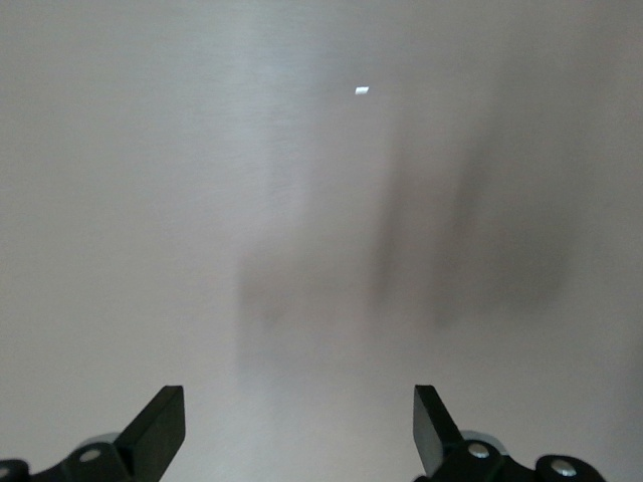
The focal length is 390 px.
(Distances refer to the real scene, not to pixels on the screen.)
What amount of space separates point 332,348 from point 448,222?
0.293 feet

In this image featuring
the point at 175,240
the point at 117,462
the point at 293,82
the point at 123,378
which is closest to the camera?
the point at 117,462

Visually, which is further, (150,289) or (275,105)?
(150,289)

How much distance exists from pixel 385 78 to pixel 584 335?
0.535ft

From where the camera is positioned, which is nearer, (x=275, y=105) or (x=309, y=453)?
(x=275, y=105)

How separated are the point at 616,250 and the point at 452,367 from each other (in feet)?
0.321

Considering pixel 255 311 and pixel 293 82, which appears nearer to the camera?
pixel 293 82

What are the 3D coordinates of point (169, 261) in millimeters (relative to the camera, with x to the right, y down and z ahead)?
(-80, 8, 200)

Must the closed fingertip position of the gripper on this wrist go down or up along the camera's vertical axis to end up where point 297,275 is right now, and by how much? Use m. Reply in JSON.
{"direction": "up", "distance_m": 0.047}

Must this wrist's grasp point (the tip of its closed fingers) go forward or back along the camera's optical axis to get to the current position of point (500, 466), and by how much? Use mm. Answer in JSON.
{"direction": "back", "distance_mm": 66}

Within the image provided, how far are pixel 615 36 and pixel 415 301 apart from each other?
0.143 meters

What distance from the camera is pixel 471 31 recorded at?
0.164m

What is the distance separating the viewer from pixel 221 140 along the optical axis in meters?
0.183

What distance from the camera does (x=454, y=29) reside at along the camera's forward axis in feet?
0.539

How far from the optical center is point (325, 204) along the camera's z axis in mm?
188

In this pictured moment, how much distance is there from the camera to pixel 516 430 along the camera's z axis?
0.707 feet

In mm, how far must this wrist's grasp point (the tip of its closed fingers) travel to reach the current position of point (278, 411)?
67

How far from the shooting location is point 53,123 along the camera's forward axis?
0.607ft

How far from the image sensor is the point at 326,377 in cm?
21.3

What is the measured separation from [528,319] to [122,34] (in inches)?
9.34

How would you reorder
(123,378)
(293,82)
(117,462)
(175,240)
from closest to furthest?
(117,462)
(293,82)
(175,240)
(123,378)

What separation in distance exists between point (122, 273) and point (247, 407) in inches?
3.99

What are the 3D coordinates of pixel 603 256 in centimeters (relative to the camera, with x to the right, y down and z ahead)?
(13.5, 0.5, 18.7)

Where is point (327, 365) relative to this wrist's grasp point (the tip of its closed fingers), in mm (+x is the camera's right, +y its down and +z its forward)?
(12, 3, 47)

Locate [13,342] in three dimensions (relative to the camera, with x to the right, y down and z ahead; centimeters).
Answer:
(-17.7, 5.5, 21.9)

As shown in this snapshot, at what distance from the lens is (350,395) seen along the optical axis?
0.215 metres

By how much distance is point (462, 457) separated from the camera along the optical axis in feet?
0.331
